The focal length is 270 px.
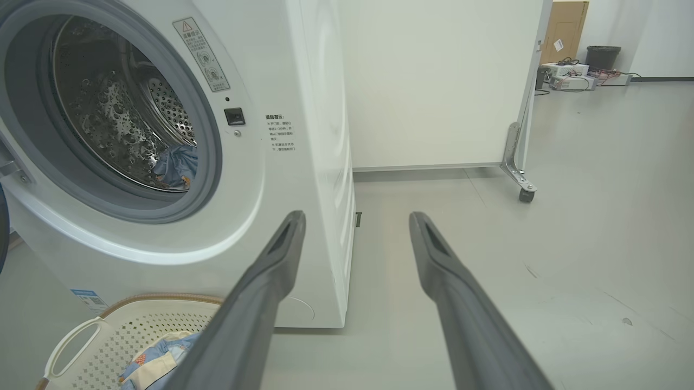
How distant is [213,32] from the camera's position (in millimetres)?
271

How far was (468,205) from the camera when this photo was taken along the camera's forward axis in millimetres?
935

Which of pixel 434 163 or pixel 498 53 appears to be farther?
pixel 434 163

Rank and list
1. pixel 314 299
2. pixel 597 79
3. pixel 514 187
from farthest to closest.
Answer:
pixel 597 79
pixel 514 187
pixel 314 299

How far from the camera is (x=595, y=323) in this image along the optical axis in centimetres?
53.7

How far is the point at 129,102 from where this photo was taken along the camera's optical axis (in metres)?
0.548

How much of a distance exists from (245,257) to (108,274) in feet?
0.974

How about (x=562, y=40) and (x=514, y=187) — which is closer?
(x=514, y=187)

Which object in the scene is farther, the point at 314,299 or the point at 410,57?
the point at 410,57

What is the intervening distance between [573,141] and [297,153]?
1.585m

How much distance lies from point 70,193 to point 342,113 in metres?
0.515

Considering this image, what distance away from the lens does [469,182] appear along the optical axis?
1072 mm

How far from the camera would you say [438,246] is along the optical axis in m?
0.091

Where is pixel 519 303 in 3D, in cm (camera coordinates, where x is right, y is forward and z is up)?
(39.3, 59.7, -24.7)

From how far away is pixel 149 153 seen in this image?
1.775 feet

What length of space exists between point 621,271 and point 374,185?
77.9cm

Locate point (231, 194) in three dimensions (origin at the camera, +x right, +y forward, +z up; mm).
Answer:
(-173, 400, 0)

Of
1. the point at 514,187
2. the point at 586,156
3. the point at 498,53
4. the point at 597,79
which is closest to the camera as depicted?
the point at 498,53

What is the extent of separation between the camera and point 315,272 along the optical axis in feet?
1.492

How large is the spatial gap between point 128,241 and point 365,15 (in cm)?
83.5

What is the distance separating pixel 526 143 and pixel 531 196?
238 mm

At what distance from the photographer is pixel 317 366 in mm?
515

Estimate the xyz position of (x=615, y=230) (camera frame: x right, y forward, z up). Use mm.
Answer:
(802, 765, -106)
